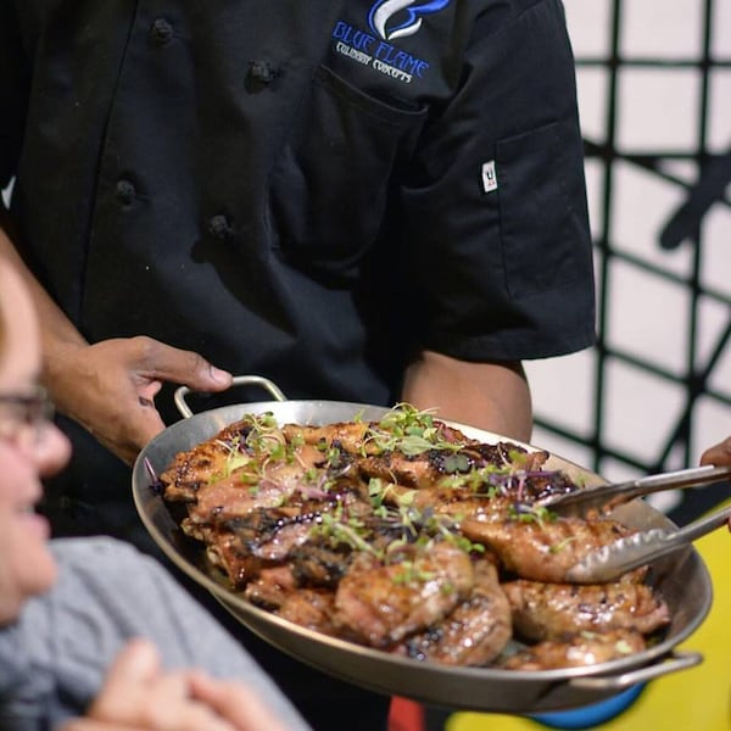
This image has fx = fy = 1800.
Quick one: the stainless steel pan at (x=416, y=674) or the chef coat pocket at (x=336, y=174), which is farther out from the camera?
The chef coat pocket is deeper.
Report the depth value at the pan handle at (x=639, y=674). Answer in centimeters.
Depth: 104.3 cm.
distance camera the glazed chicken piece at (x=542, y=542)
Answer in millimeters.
1187 mm.
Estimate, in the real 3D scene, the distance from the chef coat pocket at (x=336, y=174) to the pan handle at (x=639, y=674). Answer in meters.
Just about 0.550 m.
